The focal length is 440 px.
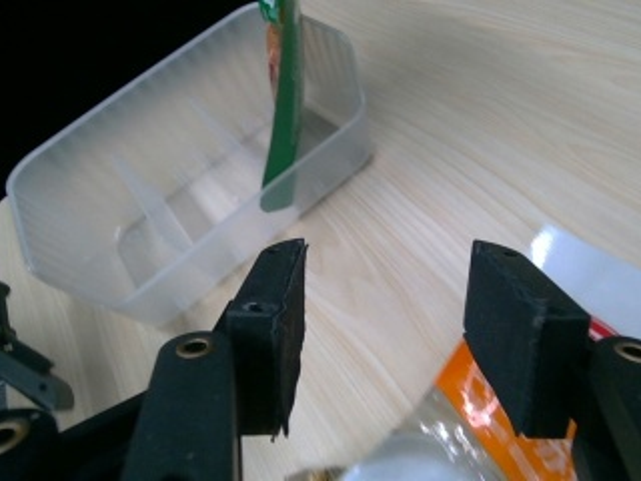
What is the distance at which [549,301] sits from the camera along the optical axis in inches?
2.76

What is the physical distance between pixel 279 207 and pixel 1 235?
333mm

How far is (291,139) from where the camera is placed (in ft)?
0.889

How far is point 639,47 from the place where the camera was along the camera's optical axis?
306 mm

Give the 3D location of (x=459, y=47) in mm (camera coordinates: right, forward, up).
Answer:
(124, 379, 172)

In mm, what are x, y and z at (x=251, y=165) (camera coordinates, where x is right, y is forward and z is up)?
(-59, 384, 65)

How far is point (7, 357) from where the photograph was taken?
0.202m

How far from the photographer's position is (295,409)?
25.0cm

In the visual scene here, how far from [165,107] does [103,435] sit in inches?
13.30

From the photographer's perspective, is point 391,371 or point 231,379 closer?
point 231,379

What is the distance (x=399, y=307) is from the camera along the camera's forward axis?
0.859 feet

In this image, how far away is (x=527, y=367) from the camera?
0.071 meters

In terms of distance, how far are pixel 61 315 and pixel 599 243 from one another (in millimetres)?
393

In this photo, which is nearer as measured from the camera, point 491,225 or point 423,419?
point 423,419

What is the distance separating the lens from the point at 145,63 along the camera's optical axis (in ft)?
2.907

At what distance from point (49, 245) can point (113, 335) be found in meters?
0.080

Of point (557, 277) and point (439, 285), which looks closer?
point (557, 277)

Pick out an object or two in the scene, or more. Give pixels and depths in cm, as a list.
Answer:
- bin (181, 211): 38.1 cm
- orange bag (479, 399): 18.3 cm
